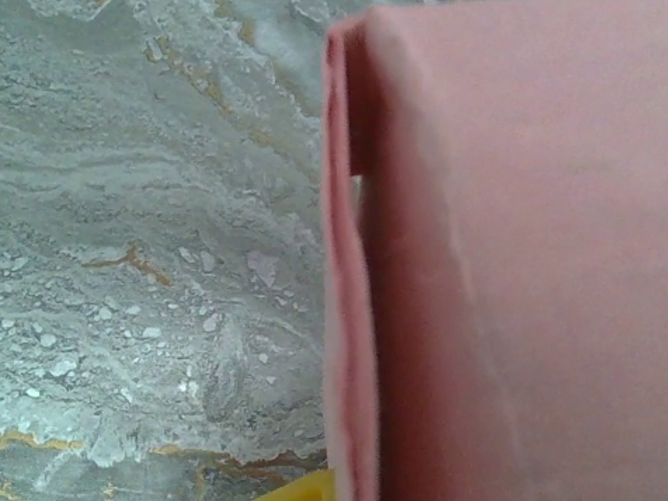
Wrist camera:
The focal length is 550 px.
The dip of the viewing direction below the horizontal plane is 67 deg.
